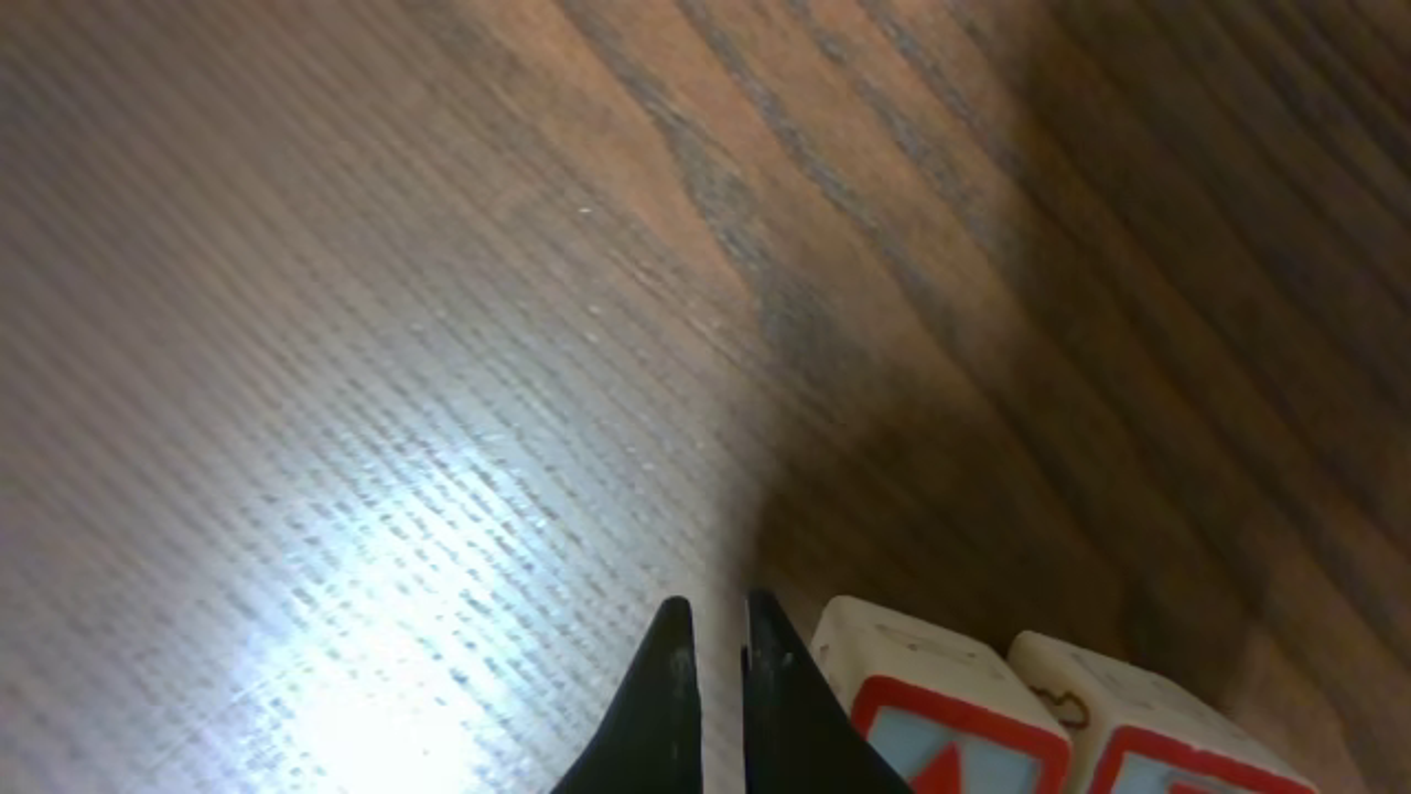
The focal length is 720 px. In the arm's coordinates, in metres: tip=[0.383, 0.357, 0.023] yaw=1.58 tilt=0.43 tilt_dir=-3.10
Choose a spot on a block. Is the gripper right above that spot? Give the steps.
Block: at (942, 709)
Spot straight below the gripper: (700, 597)
Offset right in the picture ≈ 0.032 m
Offset up in the picture ≈ -0.005 m
Picture right, in the arm's axes = (cos(yaw), sin(yaw)) = (cos(1.58), sin(1.58)) = (-0.009, 1.000)
Picture up, in the arm's axes = (-sin(yaw), cos(yaw)) = (-1.000, -0.009)
Move = offset right · picture right + offset up · picture up = 0.032 · (-0.009, 1.000) + (-0.005) · (-1.000, -0.009) = (0.005, 0.032) m
Goal = tip + move = (0.383, 0.357) + (0.005, 0.032) = (0.388, 0.389) m
Length of the move = √(0.005² + 0.032²) = 0.032 m
Lined up (within 0.02 m)? 0.032 ≥ 0.02, so no
